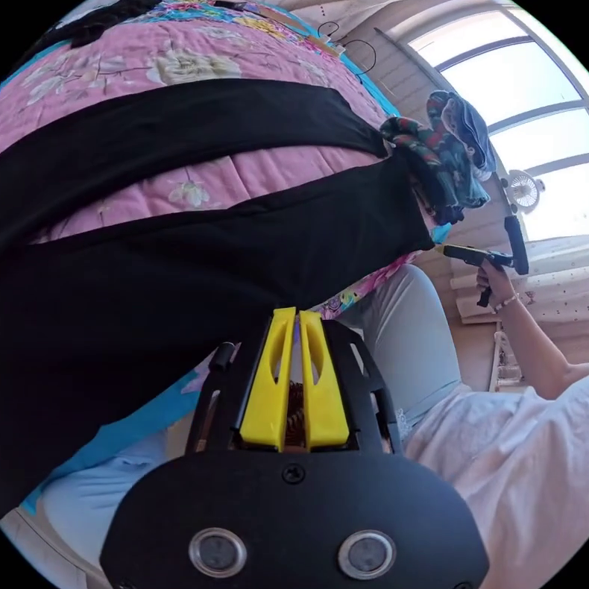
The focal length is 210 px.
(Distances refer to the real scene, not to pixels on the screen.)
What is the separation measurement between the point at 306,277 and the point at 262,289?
65 mm

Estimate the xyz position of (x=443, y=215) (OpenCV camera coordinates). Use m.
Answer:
(0.455, -0.249, 0.524)

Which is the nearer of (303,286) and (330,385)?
(330,385)

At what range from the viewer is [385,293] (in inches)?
17.36

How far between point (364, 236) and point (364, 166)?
0.569ft

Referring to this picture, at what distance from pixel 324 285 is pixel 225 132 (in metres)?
0.242

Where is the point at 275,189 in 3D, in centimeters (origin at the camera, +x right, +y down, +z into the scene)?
(-2.4, -13.2, 24.4)

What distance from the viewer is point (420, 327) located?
0.356m

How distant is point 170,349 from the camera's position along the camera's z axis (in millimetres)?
157

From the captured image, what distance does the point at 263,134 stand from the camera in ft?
0.797

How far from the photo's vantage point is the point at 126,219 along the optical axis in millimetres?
149

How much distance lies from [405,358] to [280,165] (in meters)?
0.372

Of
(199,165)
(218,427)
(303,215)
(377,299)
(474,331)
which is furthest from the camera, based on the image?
(474,331)

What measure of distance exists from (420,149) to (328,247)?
1.470 ft

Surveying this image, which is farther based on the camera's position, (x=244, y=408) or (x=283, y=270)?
(x=283, y=270)

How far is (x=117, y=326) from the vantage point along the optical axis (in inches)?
5.18

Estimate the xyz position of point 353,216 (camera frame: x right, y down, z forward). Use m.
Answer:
(0.094, -0.126, 0.318)

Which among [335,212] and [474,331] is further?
[474,331]

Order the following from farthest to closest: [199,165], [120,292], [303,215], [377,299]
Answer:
[377,299] > [303,215] > [199,165] > [120,292]

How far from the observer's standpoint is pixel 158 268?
0.156 metres

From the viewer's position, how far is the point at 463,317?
1171 millimetres

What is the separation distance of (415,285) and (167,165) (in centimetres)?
48.1

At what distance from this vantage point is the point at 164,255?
0.523 feet
